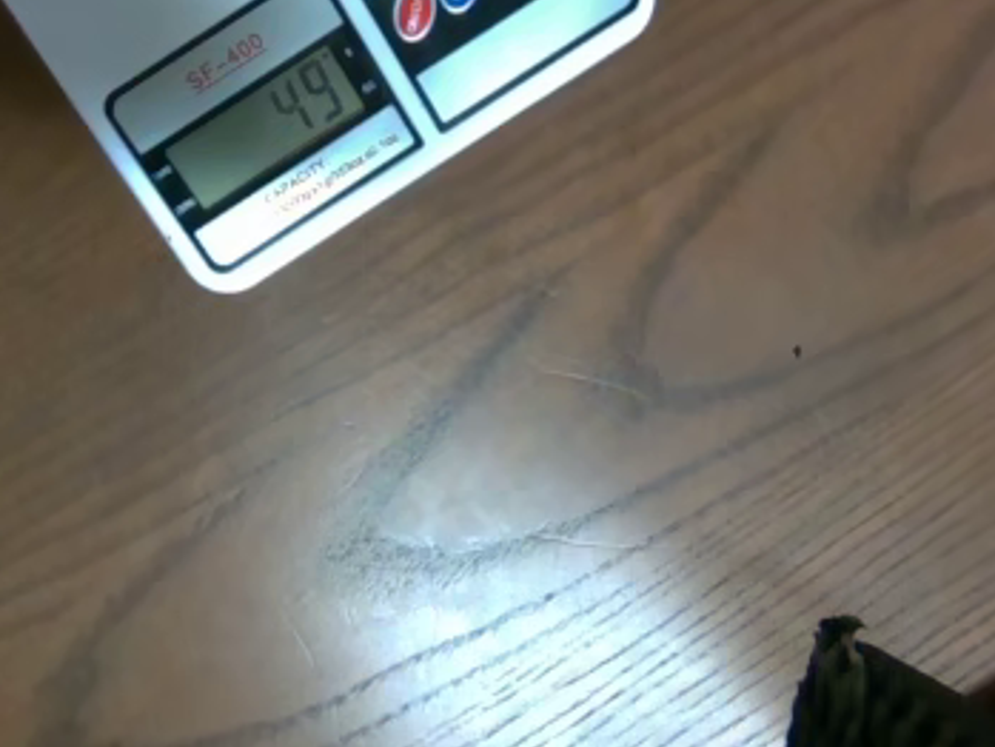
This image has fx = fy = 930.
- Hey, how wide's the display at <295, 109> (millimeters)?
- 19 mm
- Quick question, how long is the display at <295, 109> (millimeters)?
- 50 mm
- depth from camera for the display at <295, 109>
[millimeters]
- 249 mm
